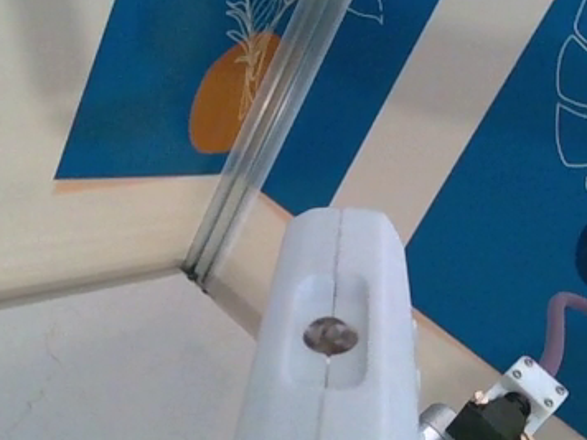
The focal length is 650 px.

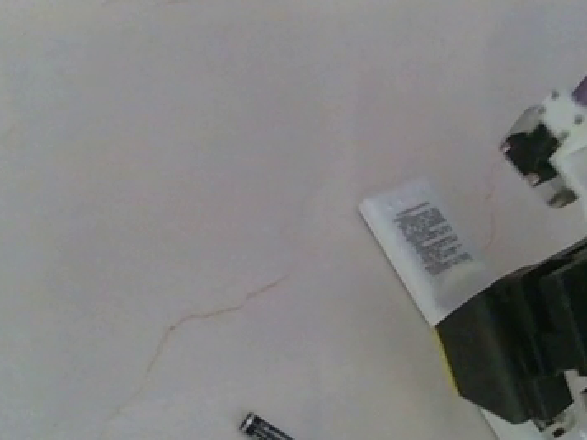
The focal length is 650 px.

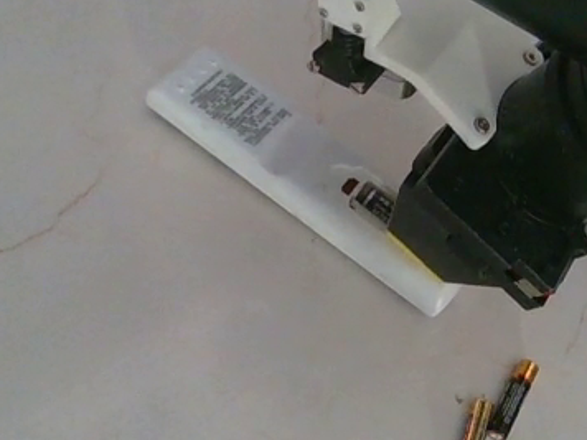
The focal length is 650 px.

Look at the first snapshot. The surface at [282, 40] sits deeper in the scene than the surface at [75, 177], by 13.0 cm.
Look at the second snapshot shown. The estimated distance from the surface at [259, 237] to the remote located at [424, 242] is 9.4 cm.
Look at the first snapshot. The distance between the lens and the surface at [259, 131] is 82.0 cm.
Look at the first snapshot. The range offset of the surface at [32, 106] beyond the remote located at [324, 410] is 50.9 cm.
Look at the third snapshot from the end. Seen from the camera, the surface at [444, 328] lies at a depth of 72.8 cm.
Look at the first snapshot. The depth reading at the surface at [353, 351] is 6.1 cm.
